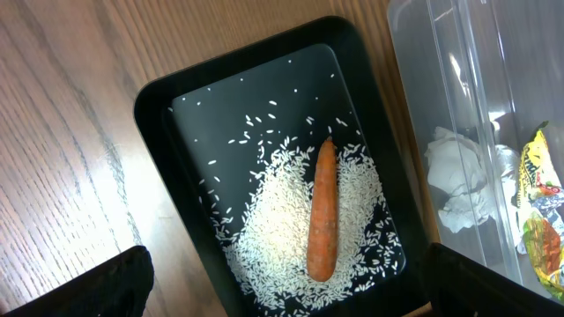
* **width of the carrot:** 2.3 cm
* **the carrot tip-to-tip length:** 12.9 cm
